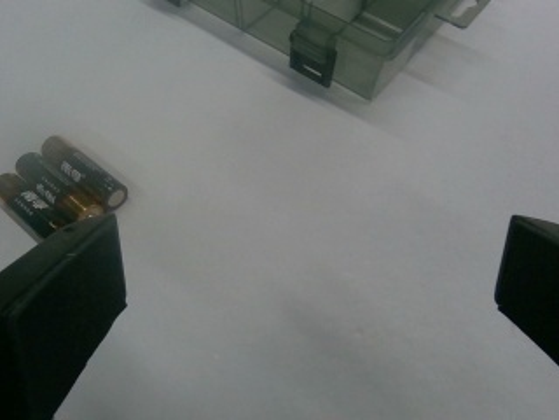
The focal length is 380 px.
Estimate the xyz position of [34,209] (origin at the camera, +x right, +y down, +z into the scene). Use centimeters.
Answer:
(-11.2, 0.0, 17.0)

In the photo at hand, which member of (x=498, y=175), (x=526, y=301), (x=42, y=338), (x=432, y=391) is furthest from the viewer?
(x=498, y=175)

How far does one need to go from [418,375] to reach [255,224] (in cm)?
9.4

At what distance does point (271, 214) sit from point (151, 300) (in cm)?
6.7

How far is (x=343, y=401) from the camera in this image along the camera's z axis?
14.9 centimetres

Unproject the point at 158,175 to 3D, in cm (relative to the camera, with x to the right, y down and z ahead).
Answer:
(-6.3, -1.8, 19.4)

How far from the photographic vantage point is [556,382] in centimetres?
15.2

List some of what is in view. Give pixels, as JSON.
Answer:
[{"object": "clear grey compartment box", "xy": [336, 32]}]

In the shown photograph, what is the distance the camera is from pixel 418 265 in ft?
0.569

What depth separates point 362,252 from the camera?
0.577ft

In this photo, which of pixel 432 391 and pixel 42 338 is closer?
pixel 42 338

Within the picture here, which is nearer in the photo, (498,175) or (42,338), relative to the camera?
(42,338)

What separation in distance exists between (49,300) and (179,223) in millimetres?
120

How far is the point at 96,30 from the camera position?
24.3 cm

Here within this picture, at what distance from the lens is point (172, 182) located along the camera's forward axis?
192mm

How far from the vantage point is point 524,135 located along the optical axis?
0.206m

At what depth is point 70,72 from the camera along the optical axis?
0.227 meters

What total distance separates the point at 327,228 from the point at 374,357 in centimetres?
6.0
